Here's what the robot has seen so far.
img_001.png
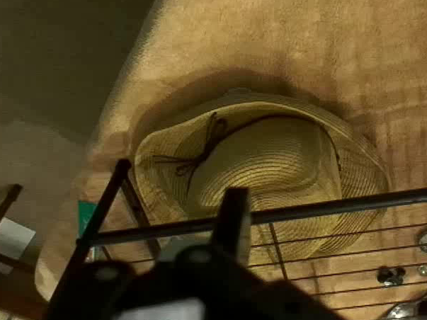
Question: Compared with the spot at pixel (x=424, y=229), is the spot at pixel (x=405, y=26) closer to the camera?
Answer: yes

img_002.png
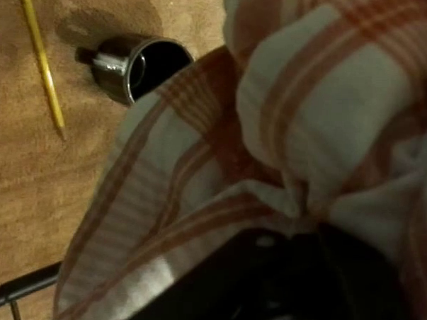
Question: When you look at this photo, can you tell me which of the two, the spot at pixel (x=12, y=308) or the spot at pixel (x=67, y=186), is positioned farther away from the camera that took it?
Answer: the spot at pixel (x=67, y=186)

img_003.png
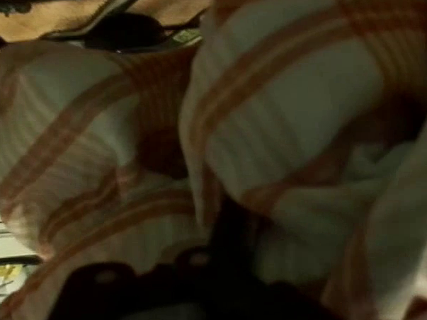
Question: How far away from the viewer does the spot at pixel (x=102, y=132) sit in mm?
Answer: roughly 170 millimeters

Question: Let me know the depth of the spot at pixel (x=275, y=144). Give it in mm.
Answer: roughly 122 millimeters

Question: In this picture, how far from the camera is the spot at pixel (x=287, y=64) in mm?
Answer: roughly 119 millimeters

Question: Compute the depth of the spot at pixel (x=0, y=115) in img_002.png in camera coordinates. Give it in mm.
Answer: roughly 490 millimeters

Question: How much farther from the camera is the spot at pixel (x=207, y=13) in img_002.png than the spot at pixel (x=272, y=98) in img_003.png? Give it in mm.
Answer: 454 millimeters

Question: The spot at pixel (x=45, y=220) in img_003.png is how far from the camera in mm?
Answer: roughly 191 millimeters

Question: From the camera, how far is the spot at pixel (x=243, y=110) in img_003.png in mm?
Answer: roughly 125 millimeters

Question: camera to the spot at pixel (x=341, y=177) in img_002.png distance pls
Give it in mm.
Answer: roughly 110 millimeters

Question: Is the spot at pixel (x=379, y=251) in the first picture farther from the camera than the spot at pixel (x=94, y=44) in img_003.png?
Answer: yes

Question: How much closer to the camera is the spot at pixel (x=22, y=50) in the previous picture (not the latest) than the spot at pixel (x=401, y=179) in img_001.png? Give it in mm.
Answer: 177 millimeters

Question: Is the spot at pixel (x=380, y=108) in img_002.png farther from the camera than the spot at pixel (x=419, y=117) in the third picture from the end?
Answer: no

